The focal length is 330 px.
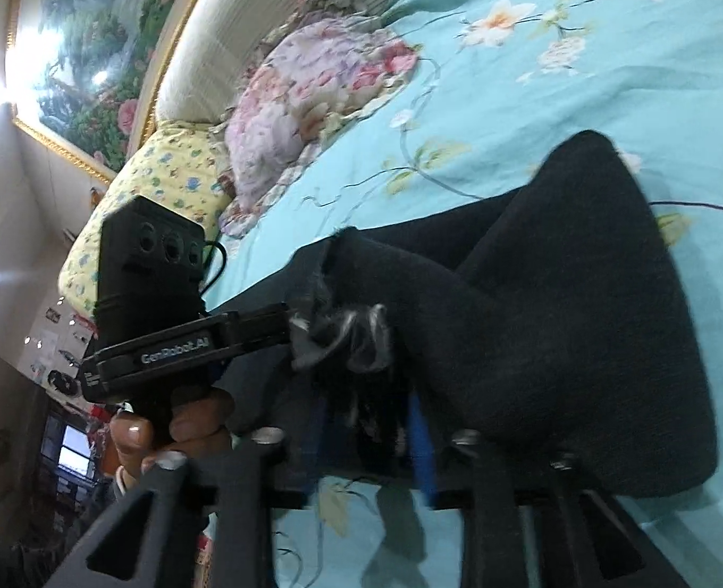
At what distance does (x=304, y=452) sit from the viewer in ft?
0.253

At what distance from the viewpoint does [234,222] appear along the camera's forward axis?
60.3 centimetres

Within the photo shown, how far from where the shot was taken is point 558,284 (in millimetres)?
102

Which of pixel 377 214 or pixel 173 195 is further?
pixel 173 195

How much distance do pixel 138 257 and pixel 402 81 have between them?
0.362m

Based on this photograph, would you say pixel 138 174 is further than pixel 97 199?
No

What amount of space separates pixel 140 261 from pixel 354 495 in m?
0.169

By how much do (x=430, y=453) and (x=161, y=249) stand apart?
18.0cm

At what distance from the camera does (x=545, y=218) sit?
0.356ft

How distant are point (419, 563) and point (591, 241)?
145mm

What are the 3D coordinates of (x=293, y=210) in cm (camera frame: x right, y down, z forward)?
(-9.1, -11.2, 42.4)

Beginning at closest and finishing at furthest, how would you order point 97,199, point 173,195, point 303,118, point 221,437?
1. point 221,437
2. point 303,118
3. point 173,195
4. point 97,199

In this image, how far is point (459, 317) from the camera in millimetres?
116

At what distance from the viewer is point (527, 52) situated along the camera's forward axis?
190 millimetres

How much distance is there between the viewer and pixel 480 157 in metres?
0.181

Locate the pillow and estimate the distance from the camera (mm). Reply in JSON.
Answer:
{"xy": [306, 99], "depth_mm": 421}

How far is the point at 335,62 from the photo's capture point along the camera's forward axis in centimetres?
38.6

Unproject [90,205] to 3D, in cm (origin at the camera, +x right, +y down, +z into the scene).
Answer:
(-165.3, -52.9, 142.7)
